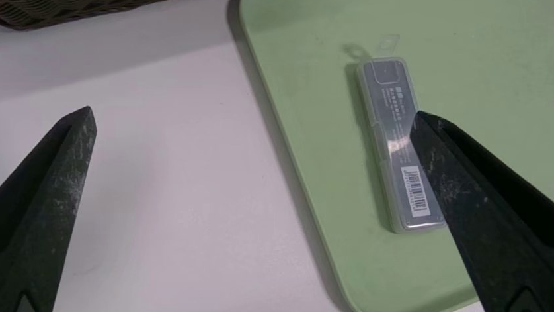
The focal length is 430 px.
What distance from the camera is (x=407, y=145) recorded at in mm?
310

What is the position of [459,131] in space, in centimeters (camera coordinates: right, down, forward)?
(4.5, -0.6, 11.3)

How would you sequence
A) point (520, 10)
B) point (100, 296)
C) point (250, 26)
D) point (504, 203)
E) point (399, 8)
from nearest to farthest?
point (504, 203) → point (100, 296) → point (250, 26) → point (399, 8) → point (520, 10)

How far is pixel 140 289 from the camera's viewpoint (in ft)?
0.87

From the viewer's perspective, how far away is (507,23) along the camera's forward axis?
374mm

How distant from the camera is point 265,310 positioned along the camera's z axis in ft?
0.91

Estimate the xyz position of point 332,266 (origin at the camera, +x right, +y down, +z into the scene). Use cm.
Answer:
(3.4, 7.1, 28.6)

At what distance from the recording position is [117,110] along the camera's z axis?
0.29m

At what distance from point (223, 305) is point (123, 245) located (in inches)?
2.94

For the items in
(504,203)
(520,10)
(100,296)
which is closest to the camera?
(504,203)

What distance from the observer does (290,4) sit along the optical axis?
33.7 centimetres

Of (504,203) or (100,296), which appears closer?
(504,203)

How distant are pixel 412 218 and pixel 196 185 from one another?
145 millimetres

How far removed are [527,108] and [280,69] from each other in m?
0.20

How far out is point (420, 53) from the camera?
13.74 inches

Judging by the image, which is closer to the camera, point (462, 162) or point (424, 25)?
point (462, 162)

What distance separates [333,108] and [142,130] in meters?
0.14

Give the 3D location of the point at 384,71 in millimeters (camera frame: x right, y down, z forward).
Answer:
(77, -62, 323)

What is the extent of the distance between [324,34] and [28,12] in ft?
0.70

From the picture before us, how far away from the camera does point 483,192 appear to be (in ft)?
0.31

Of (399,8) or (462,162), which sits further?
(399,8)

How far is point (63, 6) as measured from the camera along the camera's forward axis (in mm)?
266

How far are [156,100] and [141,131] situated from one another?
2.5 centimetres
